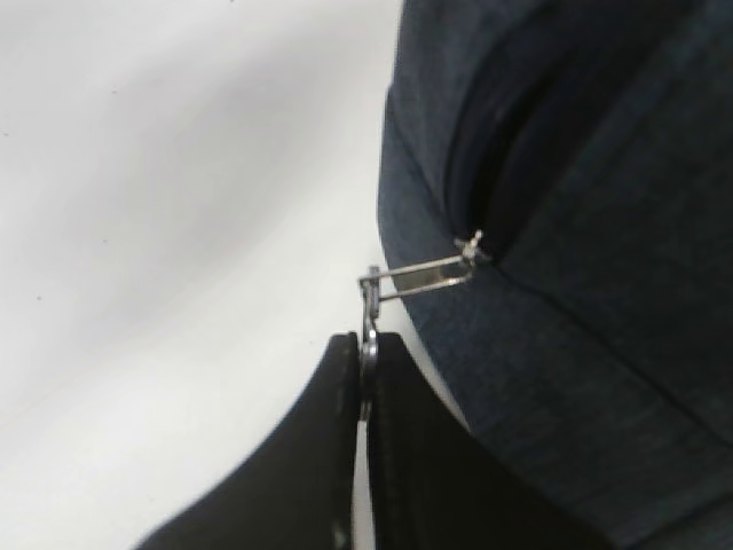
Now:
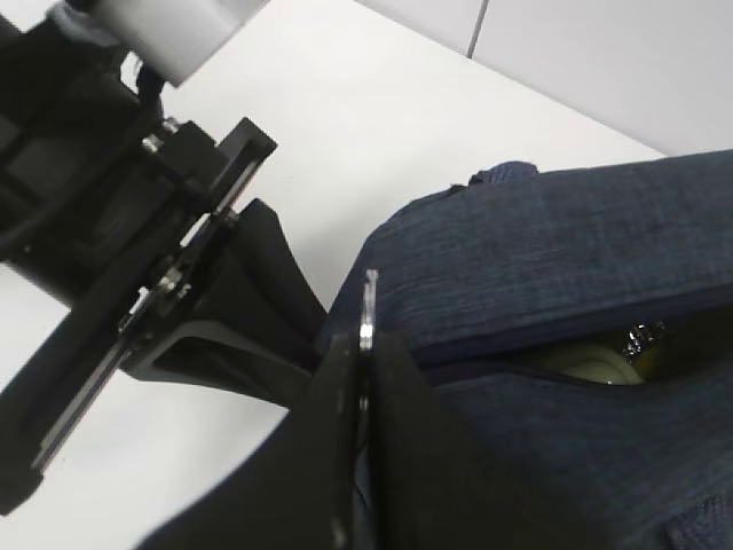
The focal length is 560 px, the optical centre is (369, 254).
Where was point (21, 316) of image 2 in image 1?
out of view
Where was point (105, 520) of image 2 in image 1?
[104, 406]
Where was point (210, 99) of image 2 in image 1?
out of view
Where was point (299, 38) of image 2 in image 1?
out of view
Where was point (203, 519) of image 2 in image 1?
on the gripper
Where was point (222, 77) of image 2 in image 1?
out of view
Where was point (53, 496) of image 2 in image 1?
[28, 376]
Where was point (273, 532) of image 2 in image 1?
on the gripper
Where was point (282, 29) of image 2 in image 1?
out of view
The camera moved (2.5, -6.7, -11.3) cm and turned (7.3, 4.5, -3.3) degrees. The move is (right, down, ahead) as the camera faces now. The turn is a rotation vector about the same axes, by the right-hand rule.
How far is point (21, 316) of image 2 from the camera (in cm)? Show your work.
In image 1: out of view, so can't triangulate
Depth by eye ~ 36.9 cm
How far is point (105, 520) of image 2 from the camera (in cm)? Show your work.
In image 1: (104, 406)
Lens distortion: small
Corrected for the turn = (104, 406) rotated by (-7.3, -4.5, 3.3) degrees = (23, 476)
Disparity in x = 23 - 105 = -82 px
Pixels from centre = 23 - 369 = -346 px
Depth = (focal length * move right - pixels from centre * move ahead) / disparity = (560 * 2.5 - (-346) * (-11.3)) / (-82) = (1400 - 3909.8) / (-82) = -2509.8 / (-82) = 30.6 cm
